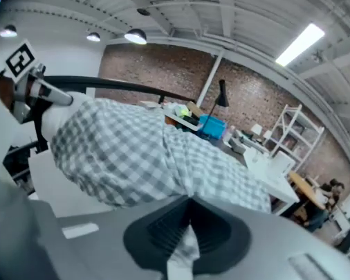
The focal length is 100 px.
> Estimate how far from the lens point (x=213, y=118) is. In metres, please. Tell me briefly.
It's 1.35 m away.
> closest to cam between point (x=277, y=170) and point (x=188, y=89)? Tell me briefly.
Point (x=277, y=170), by the look of it.
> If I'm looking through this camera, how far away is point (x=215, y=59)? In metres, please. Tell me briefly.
Roughly 2.36 m.
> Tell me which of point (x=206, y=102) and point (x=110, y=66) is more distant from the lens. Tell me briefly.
Point (x=110, y=66) is further away.
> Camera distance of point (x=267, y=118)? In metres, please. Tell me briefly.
Depth: 2.10 m.
